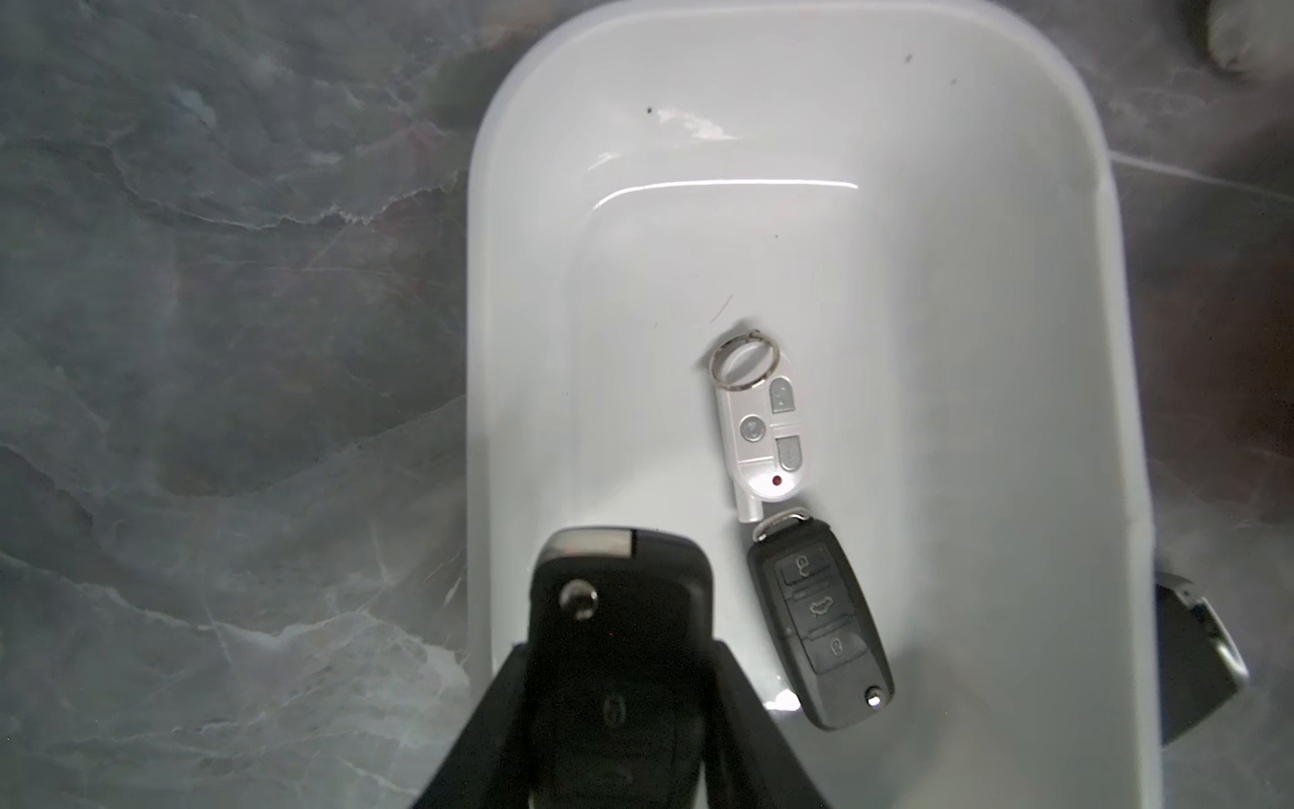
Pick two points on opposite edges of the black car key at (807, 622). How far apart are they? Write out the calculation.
Real size ≈ 3.4 cm
Opposite edges: (773, 636), (864, 599)
Size in pixels = sqrt((864 - 773)^2 + (636 - 599)^2) = 98 px
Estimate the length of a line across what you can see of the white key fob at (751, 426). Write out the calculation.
Real size ≈ 3.1 cm
Opposite edges: (721, 432), (799, 418)
Size in pixels = sqrt((799 - 721)^2 + (432 - 418)^2) = 79 px
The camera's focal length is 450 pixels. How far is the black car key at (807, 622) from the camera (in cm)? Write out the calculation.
Depth = focal length * real size / size in pixels = 450 * 3.4 / 98 = 15.6 cm
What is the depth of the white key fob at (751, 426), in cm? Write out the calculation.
Depth = focal length * real size / size in pixels = 450 * 3.1 / 79 = 17.7 cm
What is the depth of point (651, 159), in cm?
17.2
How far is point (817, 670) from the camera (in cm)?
15.5
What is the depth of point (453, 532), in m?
0.18
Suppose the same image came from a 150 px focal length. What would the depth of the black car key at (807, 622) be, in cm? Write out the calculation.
Depth = focal length * real size / size in pixels = 150 * 3.4 / 98 = 5.2 cm
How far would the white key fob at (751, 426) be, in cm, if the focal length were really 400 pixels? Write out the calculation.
Depth = focal length * real size / size in pixels = 400 * 3.1 / 79 = 15.7 cm
